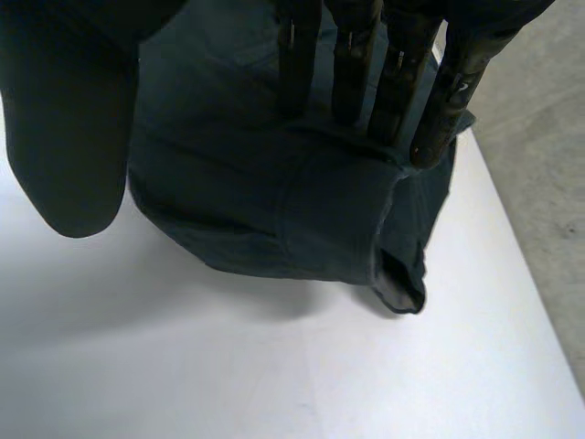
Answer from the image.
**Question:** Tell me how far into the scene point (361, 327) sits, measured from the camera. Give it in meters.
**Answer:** 0.267 m

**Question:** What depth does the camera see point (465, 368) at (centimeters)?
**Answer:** 34.4 cm

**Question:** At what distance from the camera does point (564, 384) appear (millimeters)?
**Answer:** 513 mm

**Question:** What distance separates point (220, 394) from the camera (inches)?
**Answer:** 7.1 in

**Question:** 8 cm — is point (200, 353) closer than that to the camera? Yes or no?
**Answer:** no

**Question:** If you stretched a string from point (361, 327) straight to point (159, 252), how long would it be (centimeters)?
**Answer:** 15.8 cm

